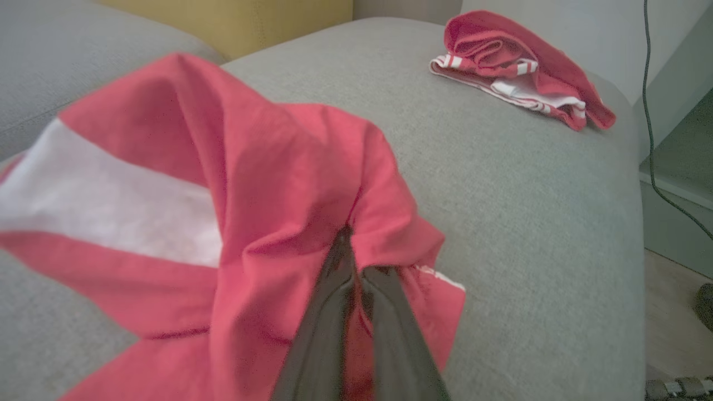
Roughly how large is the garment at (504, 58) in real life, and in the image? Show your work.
Actual span ≈ 17.3 cm
Opposite edges: (444, 35), (600, 97)
Span in the image = sqrt((600 - 444)^2 + (97 - 35)^2) = 168 px
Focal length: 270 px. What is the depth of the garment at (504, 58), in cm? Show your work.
Depth = focal length * actual span / span in the image = 270 * 17.3 / 168 = 27.8 cm
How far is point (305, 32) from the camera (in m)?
0.55
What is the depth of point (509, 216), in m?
0.19
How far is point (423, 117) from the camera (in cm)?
25.0
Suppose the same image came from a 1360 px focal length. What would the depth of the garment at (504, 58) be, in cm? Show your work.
Depth = focal length * actual span / span in the image = 1360 * 17.3 / 168 = 140.0 cm
